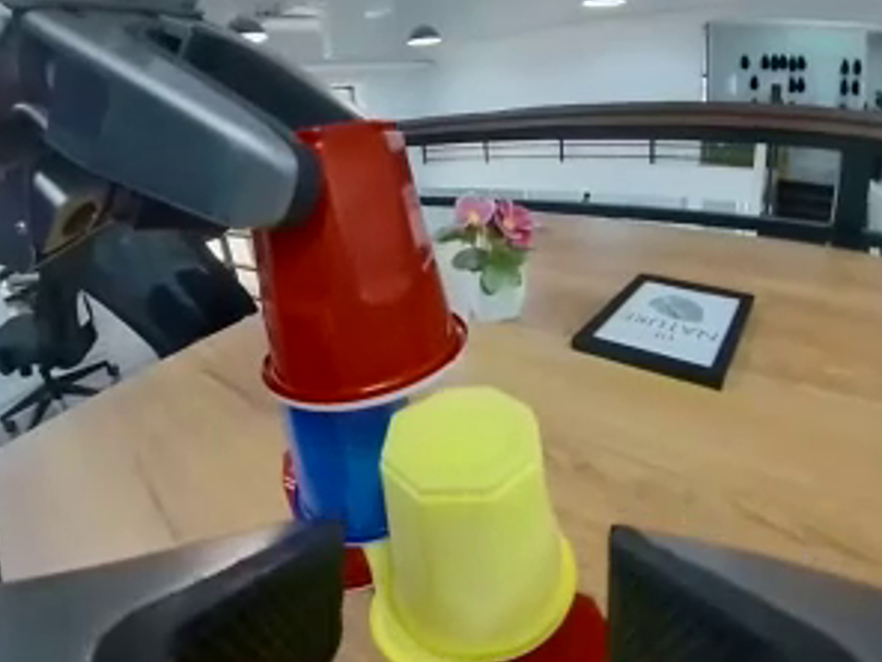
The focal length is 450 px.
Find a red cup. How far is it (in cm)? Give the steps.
Location: (359, 320)
Edge pixels: (347, 123), (366, 396)
Size in pixels = sqrt((366 - 347)^2 + (396 - 123)^2) = 274 px
Real size ≈ 7.2 cm
Depth = focal length * real size / size in pixels = 450 * 7.2 / 274 = 11.8 cm
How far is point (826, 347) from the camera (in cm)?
40.6
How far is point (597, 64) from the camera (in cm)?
547.7
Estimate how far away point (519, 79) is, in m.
5.95
